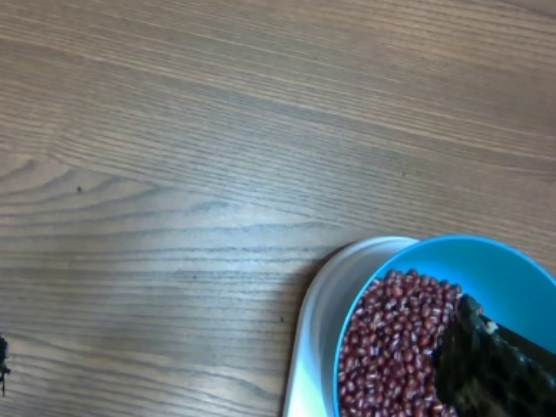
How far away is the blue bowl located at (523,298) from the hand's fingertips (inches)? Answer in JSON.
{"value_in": 11.2}

